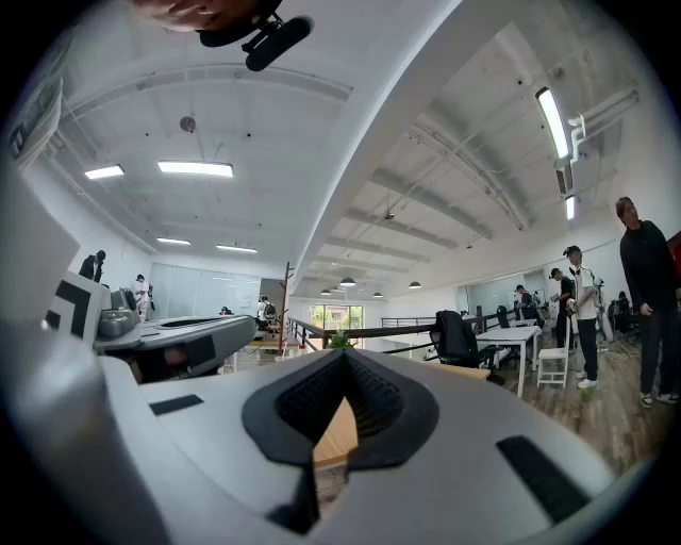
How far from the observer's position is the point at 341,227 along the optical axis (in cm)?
474.5

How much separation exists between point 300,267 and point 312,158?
2.270 meters

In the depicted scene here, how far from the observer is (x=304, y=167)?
266.8 cm

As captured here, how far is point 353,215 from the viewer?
4.091 meters

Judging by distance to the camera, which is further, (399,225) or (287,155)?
(399,225)

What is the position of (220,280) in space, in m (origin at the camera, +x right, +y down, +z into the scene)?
(-4.311, 0.342, 4.824)

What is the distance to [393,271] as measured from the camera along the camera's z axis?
25.354 feet

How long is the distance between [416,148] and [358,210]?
6.841ft

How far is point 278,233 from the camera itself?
16.517 ft

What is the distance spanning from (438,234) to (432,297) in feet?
8.527

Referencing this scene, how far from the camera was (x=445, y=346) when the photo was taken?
1.496 metres

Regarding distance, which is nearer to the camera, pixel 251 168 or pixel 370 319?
pixel 251 168

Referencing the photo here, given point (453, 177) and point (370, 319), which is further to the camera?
point (370, 319)

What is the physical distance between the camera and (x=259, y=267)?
215.37 inches

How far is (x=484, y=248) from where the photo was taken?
4728mm

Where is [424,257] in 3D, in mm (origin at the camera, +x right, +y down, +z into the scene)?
(3540, -606, 6728)

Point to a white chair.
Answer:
[552,352]

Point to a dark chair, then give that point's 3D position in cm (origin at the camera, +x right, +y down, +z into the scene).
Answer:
[460, 339], at (128.9, 76.1, 149.1)

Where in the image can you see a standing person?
[648, 298]

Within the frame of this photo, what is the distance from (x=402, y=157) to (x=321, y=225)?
6.513ft
